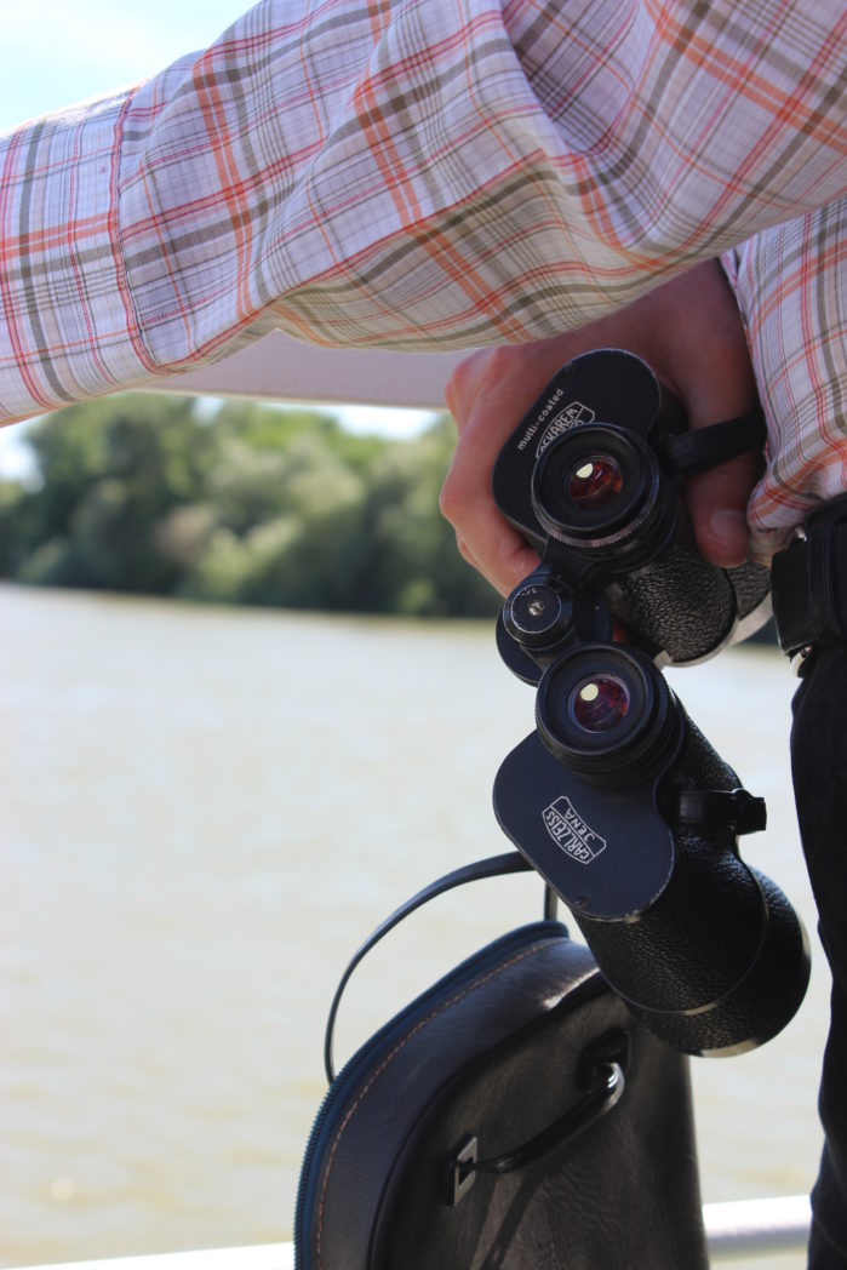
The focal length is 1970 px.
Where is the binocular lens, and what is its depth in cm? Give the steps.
Position in the image: (607, 713)
Endpoints: (545, 670), (667, 751)
Size in pixels = sqrt((667 - 545)**2 + (751 - 670)**2) = 146 px
Real size ~ 4.0 cm
Depth = focal length * real size / size in pixels = 1970 * 4.0 / 146 = 54.0 cm
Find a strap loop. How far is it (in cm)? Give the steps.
Position in the image: (560, 1130)
Endpoints: (447, 1197), (628, 1060)
Size in pixels = sqrt((628 - 447)**2 + (1197 - 1060)**2) = 227 px
Real size ~ 6.7 cm
Depth = focal length * real size / size in pixels = 1970 * 6.7 / 227 = 58.1 cm
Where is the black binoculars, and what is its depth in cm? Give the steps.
Position in the image: (627, 720)
Endpoints: (576, 360), (697, 1051)
Size in pixels = sqrt((697 - 576)**2 + (1051 - 360)**2) = 702 px
Real size ~ 19.7 cm
Depth = focal length * real size / size in pixels = 1970 * 19.7 / 702 = 55.3 cm
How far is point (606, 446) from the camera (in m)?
0.558
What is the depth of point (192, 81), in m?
0.532
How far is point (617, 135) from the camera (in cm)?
49.2
